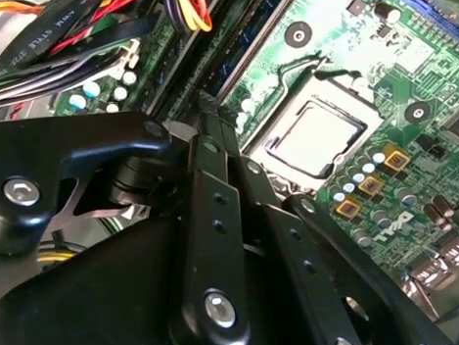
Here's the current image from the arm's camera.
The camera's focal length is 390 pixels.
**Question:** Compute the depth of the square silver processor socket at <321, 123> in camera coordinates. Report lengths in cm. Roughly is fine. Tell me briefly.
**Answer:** It's roughly 19 cm from the lens.

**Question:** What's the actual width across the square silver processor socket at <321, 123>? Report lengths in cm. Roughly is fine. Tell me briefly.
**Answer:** I'd say 5 cm.

